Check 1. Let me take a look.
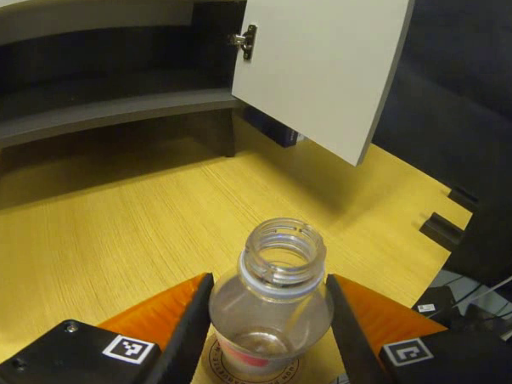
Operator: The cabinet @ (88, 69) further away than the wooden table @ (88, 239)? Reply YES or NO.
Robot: YES
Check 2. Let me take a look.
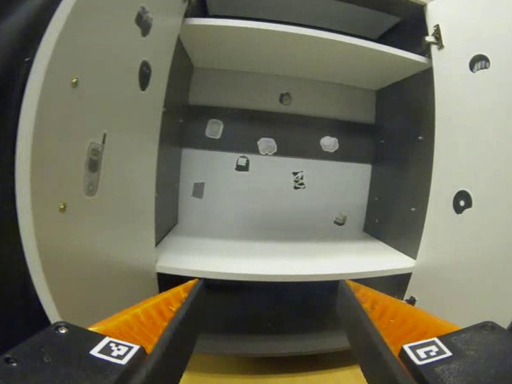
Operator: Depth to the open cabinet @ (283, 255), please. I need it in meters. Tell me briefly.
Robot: Estimated at 0.484 m.
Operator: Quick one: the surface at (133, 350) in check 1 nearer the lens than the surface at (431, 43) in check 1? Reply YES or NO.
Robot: YES
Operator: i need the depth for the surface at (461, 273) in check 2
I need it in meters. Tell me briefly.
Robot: It's 0.296 m away.
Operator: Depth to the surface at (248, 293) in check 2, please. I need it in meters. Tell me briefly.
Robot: Around 0.625 m.
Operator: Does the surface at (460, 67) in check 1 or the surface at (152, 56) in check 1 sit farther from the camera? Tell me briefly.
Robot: Probably the surface at (460, 67) in check 1.
